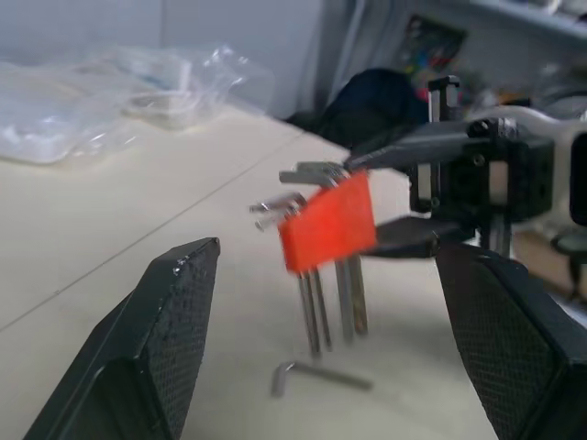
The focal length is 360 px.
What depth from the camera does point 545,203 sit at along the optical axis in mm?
152

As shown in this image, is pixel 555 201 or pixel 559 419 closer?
pixel 559 419

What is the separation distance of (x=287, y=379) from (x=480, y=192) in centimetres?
16.9

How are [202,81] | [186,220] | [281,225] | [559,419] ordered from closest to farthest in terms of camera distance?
[559,419] → [281,225] → [186,220] → [202,81]

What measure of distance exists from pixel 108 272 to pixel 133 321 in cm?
24.2

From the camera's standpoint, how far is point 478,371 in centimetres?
8.0

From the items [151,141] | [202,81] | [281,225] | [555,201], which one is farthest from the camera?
[202,81]

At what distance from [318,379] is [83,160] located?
33.6 cm

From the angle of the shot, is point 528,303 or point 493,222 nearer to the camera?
point 528,303

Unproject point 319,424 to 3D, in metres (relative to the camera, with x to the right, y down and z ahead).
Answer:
(0.015, 0.125, 0.221)

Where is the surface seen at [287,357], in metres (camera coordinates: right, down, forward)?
(-0.005, 0.096, 0.256)

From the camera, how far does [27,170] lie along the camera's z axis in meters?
0.35

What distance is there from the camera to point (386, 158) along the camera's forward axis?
0.14 m

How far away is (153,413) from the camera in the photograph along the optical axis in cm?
6.2

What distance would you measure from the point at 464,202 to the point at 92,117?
45.5cm

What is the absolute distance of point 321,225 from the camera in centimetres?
11.3

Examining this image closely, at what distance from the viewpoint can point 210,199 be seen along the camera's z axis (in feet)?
1.33

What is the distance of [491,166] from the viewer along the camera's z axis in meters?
0.15

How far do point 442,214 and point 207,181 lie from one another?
32.3 cm

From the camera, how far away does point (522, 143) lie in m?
0.14

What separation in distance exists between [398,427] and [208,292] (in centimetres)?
20.5

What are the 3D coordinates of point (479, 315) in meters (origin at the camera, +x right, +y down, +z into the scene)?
(0.040, 0.020, 0.077)

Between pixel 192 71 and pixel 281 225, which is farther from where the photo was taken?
pixel 192 71
